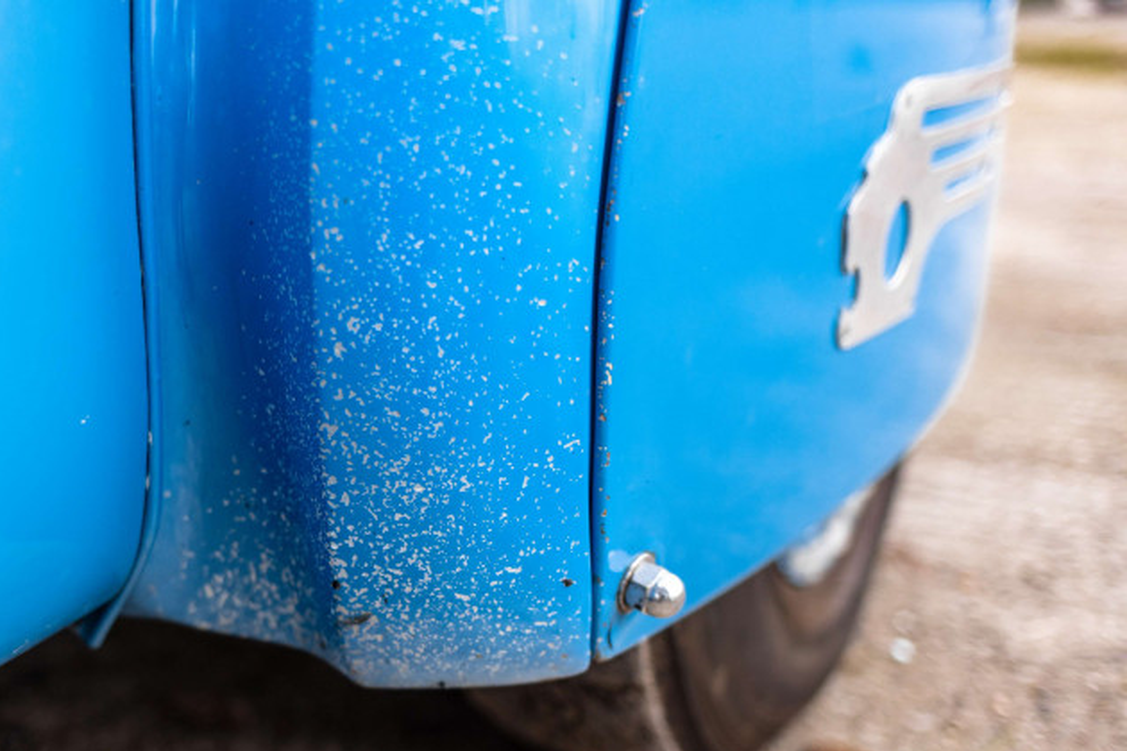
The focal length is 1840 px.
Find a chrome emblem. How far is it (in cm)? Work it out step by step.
Position in the image: (916, 188)
Endpoints: (841, 345), (984, 67)
Span in pixels = √((984 − 841)² + (345 − 67)²) = 313 px
True span ≈ 14.2 cm
Depth = focal length × true span ÷ span in pixels = 1840 × 14.2 ÷ 313 = 83.5 cm
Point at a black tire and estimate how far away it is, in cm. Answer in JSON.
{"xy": [707, 673], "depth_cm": 89.9}
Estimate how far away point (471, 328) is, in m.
0.674
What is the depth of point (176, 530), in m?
0.737
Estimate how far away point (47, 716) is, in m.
1.044
